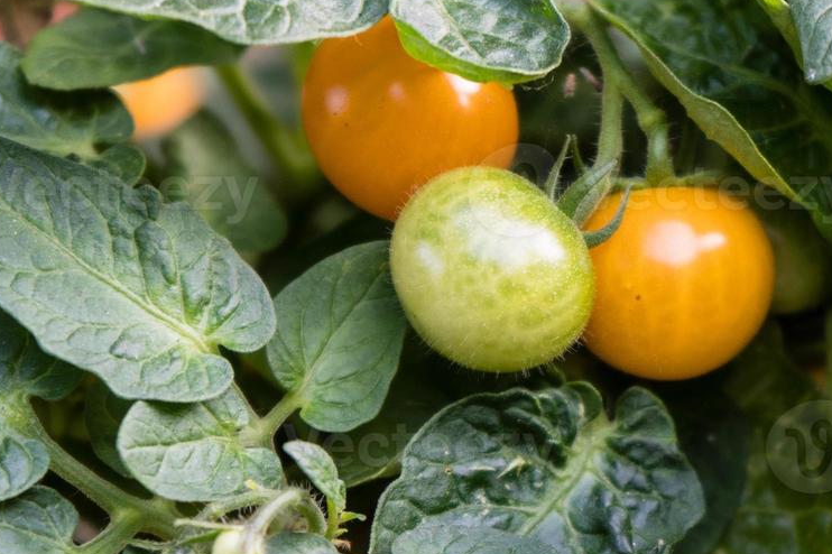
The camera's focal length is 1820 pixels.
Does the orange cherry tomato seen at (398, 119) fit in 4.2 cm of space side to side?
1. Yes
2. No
1
